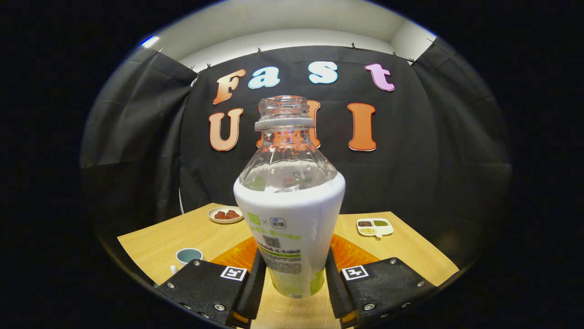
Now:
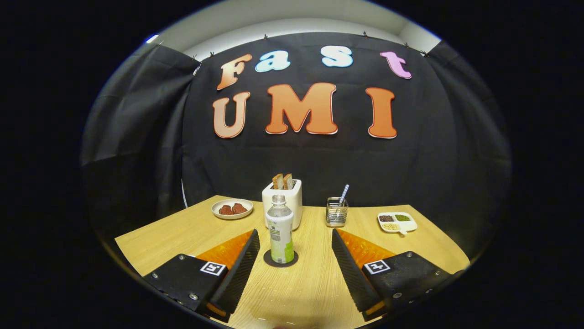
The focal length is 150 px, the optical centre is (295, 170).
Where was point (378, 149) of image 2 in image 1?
[358, 161]
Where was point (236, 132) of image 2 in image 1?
[230, 146]
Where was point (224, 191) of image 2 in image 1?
[218, 200]
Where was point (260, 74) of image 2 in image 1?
[253, 91]
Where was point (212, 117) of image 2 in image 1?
[208, 130]
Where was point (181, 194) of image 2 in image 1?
[178, 201]
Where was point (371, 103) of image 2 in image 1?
[352, 119]
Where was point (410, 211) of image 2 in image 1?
[390, 217]
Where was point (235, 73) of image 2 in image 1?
[230, 88]
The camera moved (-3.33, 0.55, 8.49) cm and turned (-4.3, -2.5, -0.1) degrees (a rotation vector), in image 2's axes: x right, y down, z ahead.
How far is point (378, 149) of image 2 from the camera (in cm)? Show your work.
In image 1: (358, 161)
Lens distortion: too large to triangulate
Estimated depth ≈ 62.1 cm
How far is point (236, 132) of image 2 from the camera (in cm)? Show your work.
In image 1: (230, 146)
Lens distortion: too large to triangulate
Estimated depth ≈ 77.7 cm
